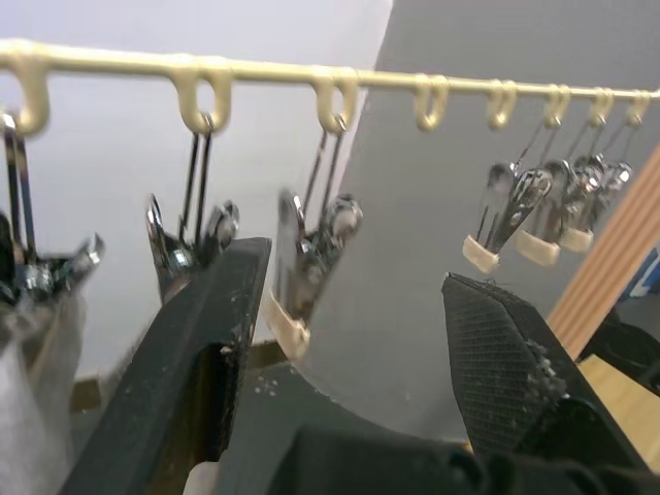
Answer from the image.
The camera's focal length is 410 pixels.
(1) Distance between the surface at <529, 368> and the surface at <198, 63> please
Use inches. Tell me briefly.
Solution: 5.2 in
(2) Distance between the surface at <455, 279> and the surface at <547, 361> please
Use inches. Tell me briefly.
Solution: 1.5 in
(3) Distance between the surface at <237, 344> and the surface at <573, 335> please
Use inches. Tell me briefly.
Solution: 20.0 in
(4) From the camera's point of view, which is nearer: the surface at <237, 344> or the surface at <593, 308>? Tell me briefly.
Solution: Closer: the surface at <237, 344>
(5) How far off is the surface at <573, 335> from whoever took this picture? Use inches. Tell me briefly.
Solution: That's 18.3 in.
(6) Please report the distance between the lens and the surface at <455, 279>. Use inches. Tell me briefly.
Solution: Somewhere near 4.0 in.
